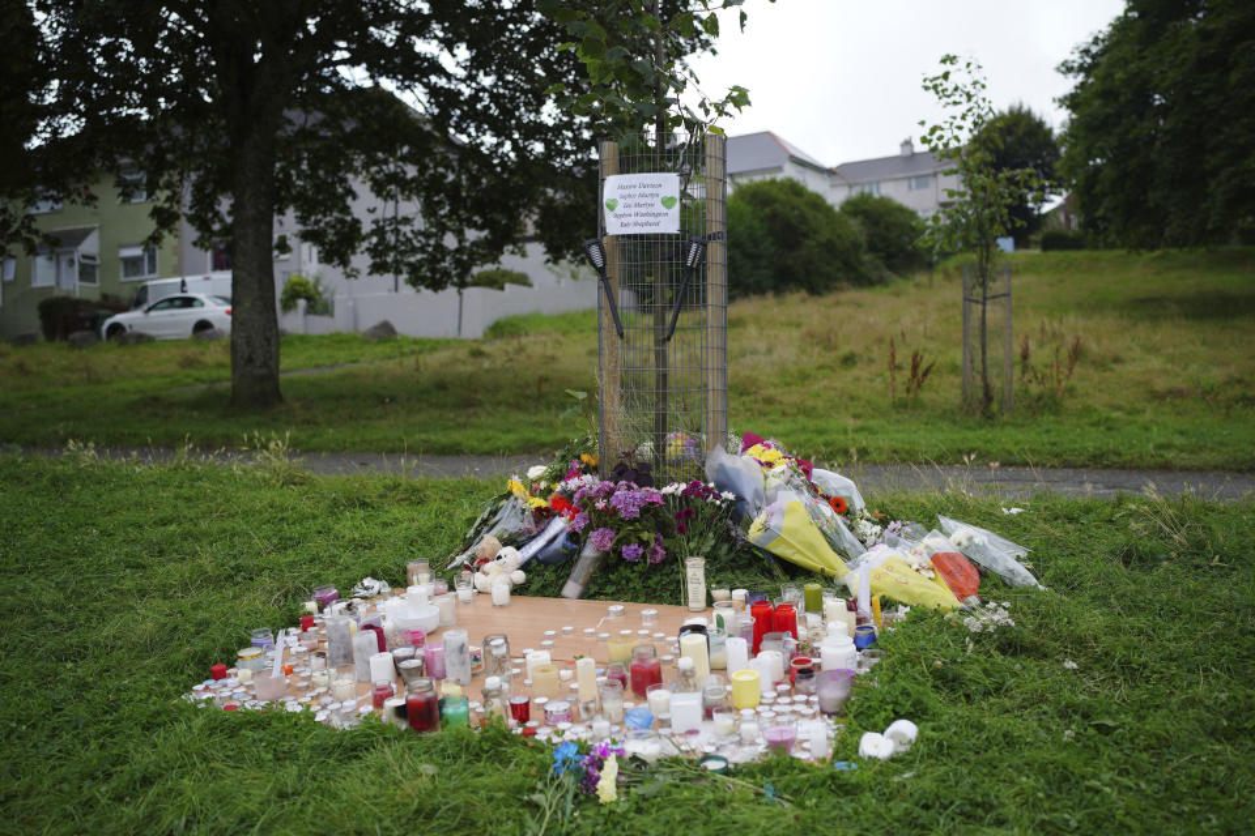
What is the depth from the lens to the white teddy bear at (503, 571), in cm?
473.8
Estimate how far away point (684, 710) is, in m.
2.99
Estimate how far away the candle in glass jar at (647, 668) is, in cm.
330.3
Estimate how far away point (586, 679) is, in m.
3.17
